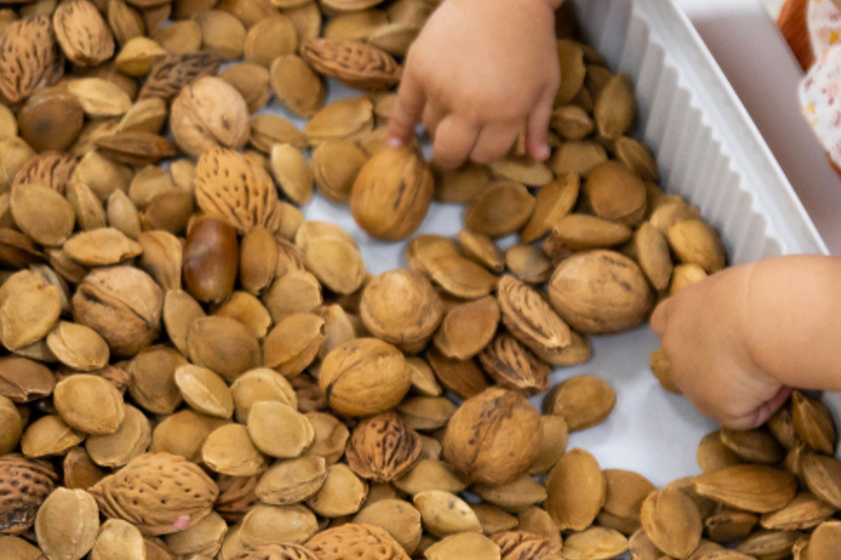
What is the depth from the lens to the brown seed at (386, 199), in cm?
74.4
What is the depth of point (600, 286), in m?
0.708
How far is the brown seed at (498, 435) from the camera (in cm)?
66.6
